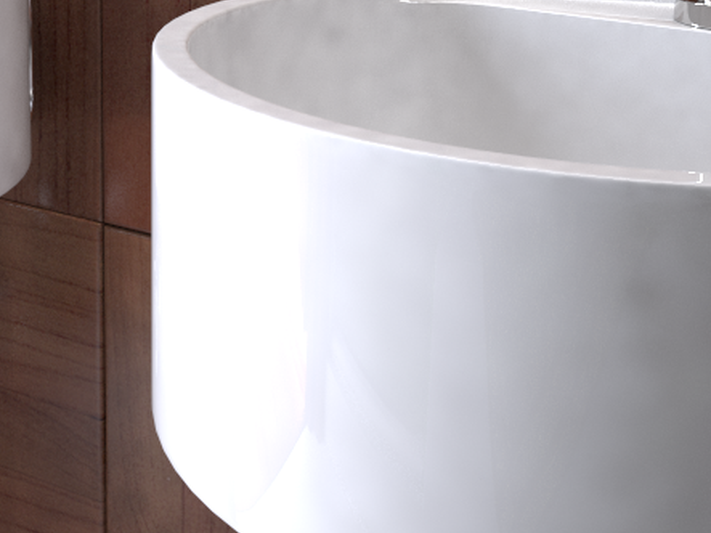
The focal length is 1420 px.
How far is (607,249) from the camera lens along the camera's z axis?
17.3 inches

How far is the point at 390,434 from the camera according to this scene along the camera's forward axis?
1.60 feet

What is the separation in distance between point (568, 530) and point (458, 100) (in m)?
0.38

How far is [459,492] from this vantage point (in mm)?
482

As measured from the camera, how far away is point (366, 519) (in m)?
0.50

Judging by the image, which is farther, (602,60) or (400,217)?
(602,60)

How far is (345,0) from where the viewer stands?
0.76m

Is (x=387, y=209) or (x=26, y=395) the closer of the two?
(x=387, y=209)

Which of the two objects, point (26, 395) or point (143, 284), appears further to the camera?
point (26, 395)

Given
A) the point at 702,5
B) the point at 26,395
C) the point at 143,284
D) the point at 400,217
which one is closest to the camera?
the point at 400,217

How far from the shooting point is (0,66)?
90cm

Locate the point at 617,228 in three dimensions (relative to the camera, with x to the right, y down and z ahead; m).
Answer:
(0.08, -0.01, 0.44)

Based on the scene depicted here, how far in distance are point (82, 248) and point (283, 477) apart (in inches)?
24.1

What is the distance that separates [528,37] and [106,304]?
464mm

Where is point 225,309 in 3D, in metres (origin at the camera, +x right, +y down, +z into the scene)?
(-0.05, 0.02, 0.53)

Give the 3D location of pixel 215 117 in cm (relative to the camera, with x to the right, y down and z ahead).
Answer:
(-5, -5, 51)

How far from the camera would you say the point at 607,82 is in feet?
2.51

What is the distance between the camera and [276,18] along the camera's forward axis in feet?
2.37

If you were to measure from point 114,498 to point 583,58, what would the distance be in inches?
23.1

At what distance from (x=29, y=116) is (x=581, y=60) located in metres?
0.41

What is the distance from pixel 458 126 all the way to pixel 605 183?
385mm

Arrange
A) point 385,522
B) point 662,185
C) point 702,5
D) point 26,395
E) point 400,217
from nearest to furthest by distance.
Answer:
1. point 662,185
2. point 400,217
3. point 385,522
4. point 702,5
5. point 26,395

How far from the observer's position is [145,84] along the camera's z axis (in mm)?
1028
